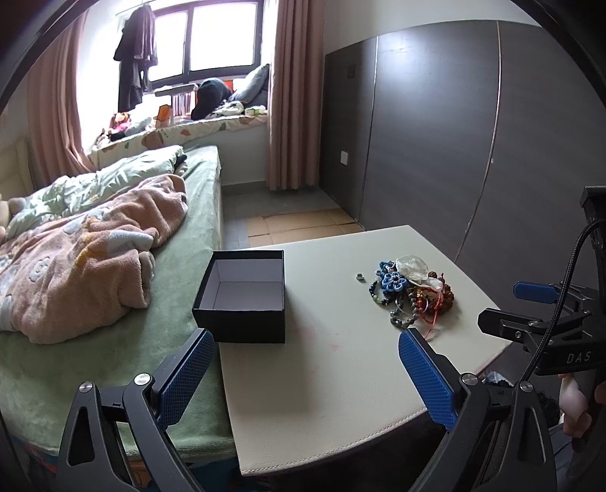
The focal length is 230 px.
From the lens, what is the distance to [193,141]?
4.626 ft

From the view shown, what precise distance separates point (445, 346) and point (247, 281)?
0.303 meters

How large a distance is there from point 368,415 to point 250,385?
12.8 cm

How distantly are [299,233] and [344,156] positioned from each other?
624mm

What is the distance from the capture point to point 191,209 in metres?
0.563

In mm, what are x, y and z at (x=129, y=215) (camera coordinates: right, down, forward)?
(-383, -105, 397)

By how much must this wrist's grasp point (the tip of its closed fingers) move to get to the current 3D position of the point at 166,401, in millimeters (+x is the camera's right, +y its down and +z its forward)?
(-47, 13, -71)

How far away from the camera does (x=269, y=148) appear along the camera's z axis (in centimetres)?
151.2

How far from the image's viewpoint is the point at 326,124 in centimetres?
156.6

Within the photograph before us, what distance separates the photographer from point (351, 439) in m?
0.175

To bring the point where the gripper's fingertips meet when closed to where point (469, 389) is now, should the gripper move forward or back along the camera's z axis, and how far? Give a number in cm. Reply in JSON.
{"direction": "back", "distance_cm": 7.4}

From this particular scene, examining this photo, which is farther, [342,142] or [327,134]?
[327,134]

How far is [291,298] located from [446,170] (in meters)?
0.770

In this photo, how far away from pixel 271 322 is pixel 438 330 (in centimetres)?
23.2

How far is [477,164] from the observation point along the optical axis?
0.562 metres

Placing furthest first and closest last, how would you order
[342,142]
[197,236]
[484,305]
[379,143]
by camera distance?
[342,142] > [379,143] > [197,236] > [484,305]

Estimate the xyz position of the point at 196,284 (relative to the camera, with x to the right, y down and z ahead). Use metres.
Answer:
(-0.174, 0.034, 0.345)

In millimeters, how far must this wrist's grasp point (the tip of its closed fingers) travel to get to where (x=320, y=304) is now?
198

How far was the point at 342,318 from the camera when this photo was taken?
307mm

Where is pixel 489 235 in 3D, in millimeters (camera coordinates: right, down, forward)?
(603, -90, 584)

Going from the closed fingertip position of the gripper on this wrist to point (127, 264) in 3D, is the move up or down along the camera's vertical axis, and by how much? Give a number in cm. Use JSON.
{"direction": "up", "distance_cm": 3.3}

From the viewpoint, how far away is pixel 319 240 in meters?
0.460

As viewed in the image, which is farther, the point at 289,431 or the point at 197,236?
the point at 197,236

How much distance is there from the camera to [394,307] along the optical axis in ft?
1.059

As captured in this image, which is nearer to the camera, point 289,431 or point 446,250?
point 289,431

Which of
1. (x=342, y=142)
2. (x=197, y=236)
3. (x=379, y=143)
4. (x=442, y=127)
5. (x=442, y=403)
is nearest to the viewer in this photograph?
(x=442, y=403)

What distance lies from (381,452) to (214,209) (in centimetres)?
84.6
